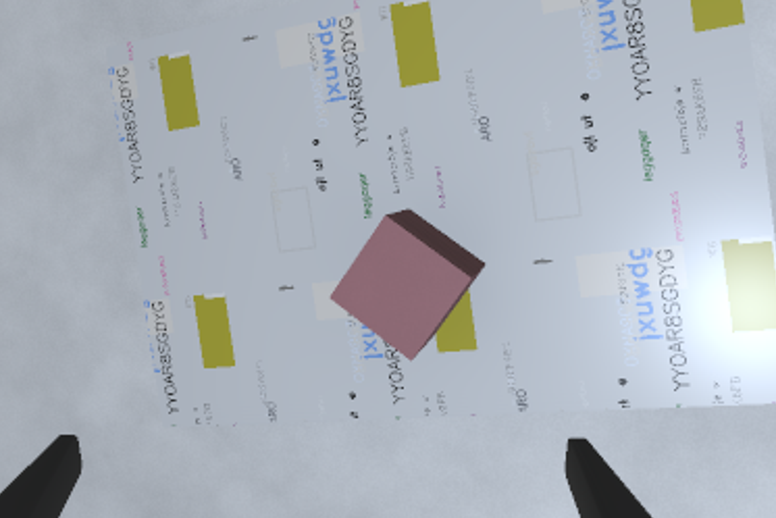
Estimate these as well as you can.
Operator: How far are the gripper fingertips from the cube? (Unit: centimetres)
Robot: 5.7
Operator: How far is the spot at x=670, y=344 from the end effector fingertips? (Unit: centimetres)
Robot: 10.6
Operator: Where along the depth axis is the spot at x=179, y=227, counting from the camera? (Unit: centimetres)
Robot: 25.0
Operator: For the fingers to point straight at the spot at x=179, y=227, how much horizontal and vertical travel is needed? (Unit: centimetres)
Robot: 5.2 left and 0.8 up
